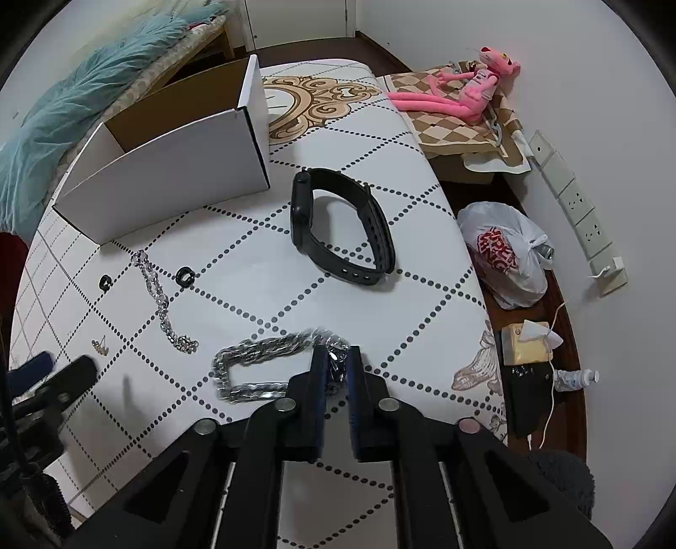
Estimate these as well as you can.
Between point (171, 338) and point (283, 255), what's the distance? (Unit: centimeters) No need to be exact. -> 9 cm
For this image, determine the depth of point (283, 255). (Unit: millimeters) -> 155 mm
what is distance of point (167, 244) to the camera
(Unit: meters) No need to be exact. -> 0.16 m
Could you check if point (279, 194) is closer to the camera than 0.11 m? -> no
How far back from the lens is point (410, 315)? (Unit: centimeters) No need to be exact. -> 14 cm
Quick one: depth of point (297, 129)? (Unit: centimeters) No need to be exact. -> 20 cm
